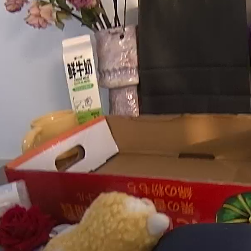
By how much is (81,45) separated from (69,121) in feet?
0.80

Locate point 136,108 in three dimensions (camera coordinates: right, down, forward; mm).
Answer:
(26, -42, 775)

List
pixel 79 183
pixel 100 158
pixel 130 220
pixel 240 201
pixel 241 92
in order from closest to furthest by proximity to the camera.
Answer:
pixel 130 220, pixel 240 201, pixel 79 183, pixel 100 158, pixel 241 92

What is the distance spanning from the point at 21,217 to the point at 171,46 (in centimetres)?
51.7

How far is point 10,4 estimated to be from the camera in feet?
2.50

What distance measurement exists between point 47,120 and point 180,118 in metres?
0.29

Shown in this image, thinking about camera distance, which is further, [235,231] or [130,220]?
[130,220]

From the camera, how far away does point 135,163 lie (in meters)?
0.49

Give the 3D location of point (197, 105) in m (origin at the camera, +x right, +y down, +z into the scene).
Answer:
(0.153, -0.045, 0.669)

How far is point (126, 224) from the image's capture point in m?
0.18

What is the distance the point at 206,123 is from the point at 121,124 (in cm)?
14.8

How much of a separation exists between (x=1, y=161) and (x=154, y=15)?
91.2cm

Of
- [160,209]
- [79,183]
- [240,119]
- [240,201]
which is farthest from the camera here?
[240,119]

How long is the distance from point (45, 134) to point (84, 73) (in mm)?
227

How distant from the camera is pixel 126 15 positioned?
0.82 meters

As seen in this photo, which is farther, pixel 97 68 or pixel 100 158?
pixel 97 68

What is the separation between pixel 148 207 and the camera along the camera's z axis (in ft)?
0.62

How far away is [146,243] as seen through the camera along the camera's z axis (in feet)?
0.56

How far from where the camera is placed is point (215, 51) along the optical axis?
0.62 meters

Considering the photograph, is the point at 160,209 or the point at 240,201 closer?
the point at 240,201

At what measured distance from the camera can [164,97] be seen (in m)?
0.71

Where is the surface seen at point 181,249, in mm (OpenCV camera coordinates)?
(25, 57, 135)

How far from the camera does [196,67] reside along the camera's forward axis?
0.65 metres
